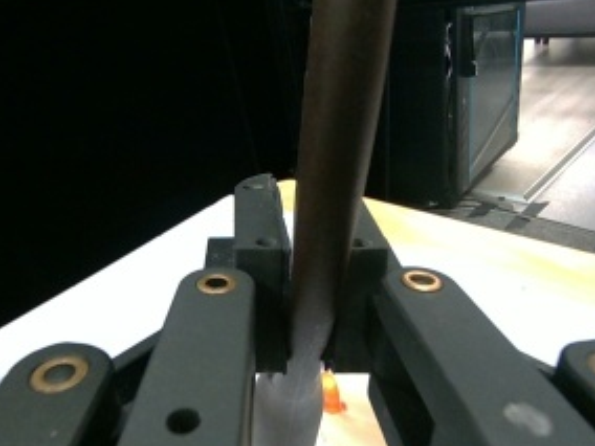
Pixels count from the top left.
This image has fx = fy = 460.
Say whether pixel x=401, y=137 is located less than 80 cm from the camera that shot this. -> nope
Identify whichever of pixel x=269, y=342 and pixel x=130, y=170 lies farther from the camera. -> pixel x=130, y=170
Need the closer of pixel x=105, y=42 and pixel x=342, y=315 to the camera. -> pixel x=342, y=315
